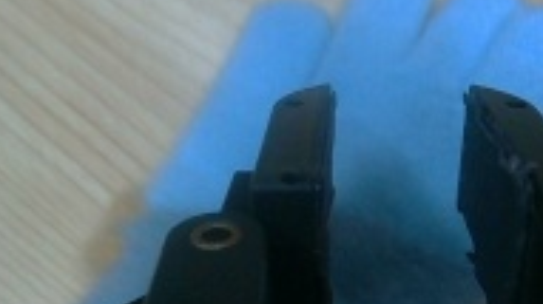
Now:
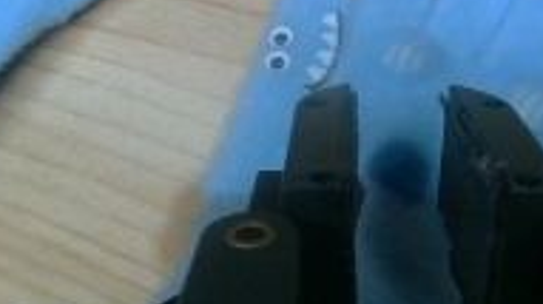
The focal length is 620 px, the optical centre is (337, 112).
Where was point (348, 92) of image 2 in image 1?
moved
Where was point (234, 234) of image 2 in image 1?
on the gripper
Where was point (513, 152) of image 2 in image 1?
on the gripper
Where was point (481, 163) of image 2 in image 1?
on the gripper
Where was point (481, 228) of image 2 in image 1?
on the gripper
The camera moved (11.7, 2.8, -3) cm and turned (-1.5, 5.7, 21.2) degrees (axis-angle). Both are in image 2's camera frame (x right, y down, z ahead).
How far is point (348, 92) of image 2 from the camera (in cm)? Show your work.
Match in image 1: it moved, so can't triangulate
Depth by eye ≈ 10.3 cm
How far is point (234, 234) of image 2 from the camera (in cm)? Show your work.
Match in image 1: it moves with the camera, so can't triangulate
Depth by eye ≈ 7.3 cm
